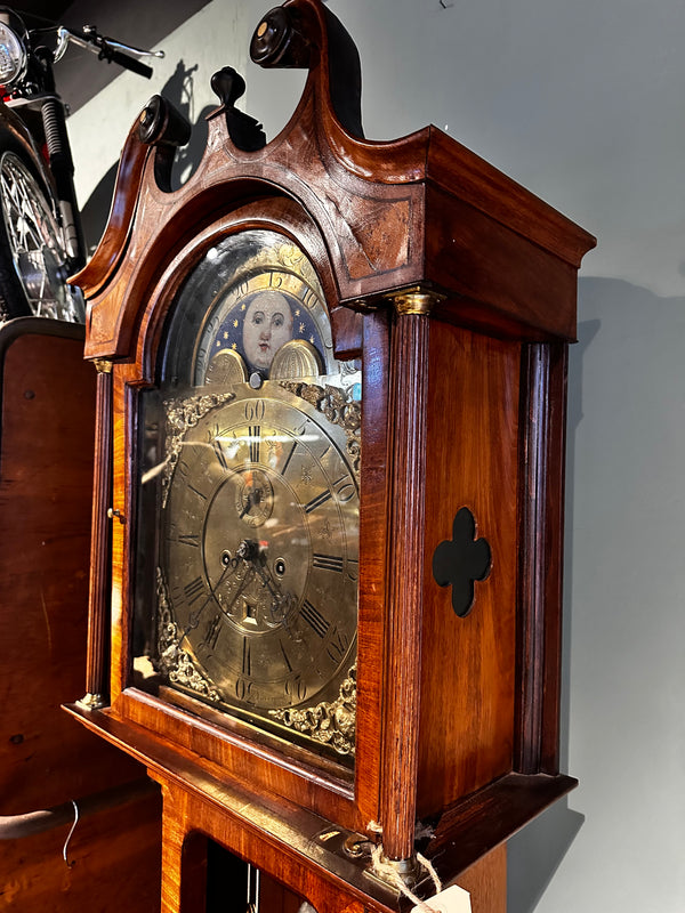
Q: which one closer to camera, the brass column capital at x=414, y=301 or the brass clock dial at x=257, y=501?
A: The brass column capital
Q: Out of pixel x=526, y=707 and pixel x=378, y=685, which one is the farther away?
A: Pixel x=526, y=707
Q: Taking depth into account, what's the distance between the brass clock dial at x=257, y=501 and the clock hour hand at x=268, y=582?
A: Roughly 7.7cm
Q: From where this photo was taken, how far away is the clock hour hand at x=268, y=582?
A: Roughly 91.1cm
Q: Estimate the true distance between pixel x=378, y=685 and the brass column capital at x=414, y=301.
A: Roughly 30.1cm
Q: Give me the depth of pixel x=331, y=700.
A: Roughly 84.5cm
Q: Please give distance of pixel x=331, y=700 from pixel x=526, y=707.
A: Roughly 18.6cm
